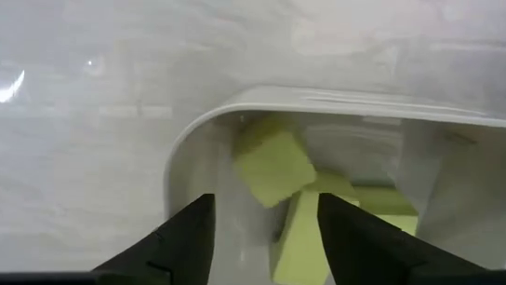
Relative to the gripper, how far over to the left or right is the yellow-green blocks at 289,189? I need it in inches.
right: 0.4
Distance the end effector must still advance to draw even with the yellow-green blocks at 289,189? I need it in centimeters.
3.3
